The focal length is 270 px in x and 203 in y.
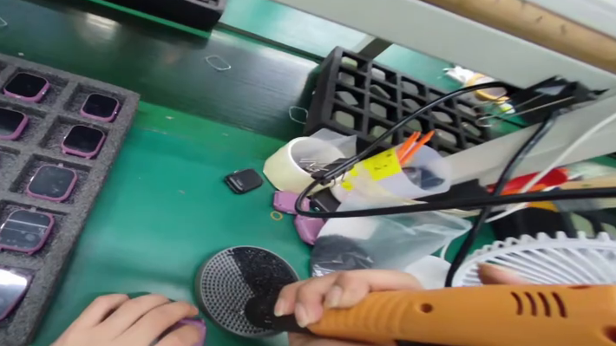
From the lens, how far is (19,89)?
0.21 m

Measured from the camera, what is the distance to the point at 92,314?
15.5cm

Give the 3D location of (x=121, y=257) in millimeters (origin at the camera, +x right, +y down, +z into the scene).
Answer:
(-171, 111, 226)

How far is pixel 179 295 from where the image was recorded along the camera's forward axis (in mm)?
242

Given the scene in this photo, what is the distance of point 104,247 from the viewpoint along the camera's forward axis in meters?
0.22

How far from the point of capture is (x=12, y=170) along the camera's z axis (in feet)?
0.55

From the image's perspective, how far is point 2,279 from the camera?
0.395 ft

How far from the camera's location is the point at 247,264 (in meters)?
0.29

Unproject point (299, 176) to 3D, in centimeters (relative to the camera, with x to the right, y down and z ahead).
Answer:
(-0.9, 0.6, 37.9)

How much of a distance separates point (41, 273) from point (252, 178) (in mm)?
279

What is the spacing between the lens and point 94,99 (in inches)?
10.60

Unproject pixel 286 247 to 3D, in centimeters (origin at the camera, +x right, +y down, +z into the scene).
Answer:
(-1.9, 11.9, 35.9)

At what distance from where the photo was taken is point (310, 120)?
534 mm
